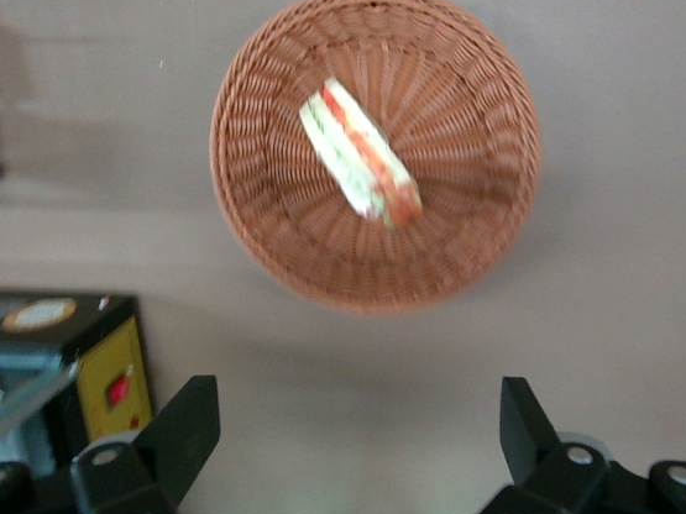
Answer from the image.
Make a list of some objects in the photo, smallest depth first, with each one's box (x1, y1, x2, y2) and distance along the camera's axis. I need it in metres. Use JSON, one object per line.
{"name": "wrapped sandwich", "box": [300, 79, 421, 229], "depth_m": 0.359}
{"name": "black and yellow box", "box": [0, 289, 153, 474], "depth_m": 0.434}

